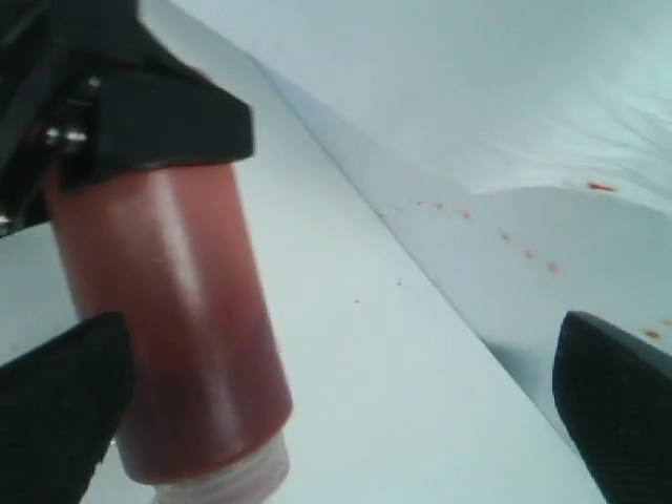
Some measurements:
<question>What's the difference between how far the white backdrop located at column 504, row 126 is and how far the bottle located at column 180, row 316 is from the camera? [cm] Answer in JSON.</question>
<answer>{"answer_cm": 18}</answer>
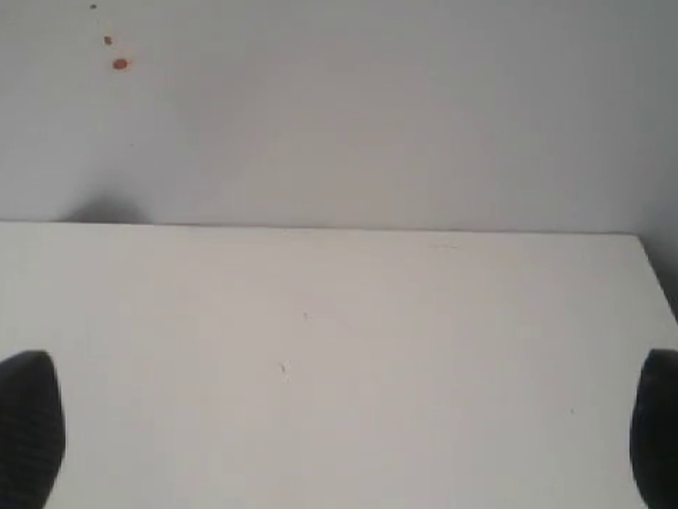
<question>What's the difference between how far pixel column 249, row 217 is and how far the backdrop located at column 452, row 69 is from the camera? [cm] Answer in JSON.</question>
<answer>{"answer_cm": 10}</answer>
